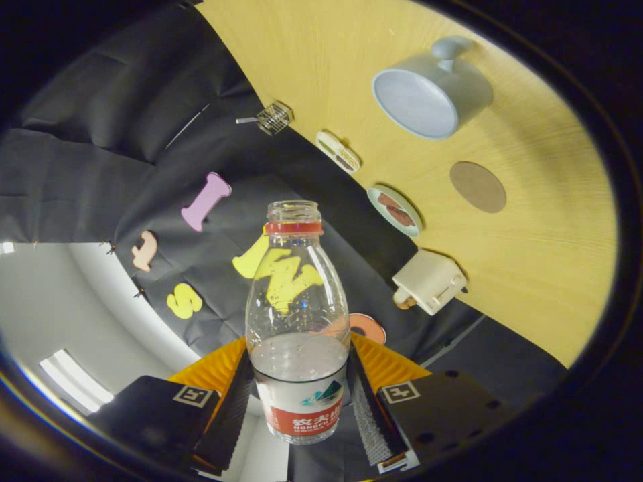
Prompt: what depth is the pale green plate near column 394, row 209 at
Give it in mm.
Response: 578 millimetres

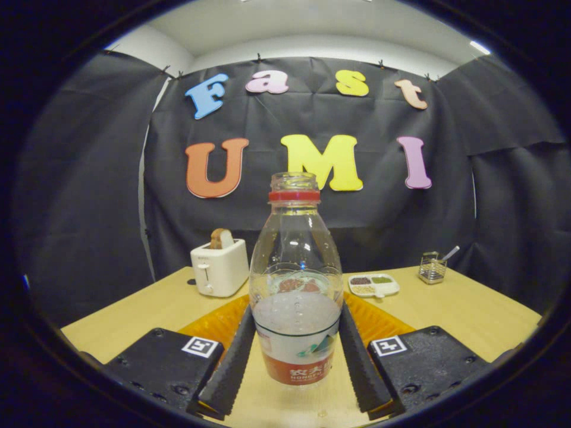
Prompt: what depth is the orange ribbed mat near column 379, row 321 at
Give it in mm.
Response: 86 millimetres

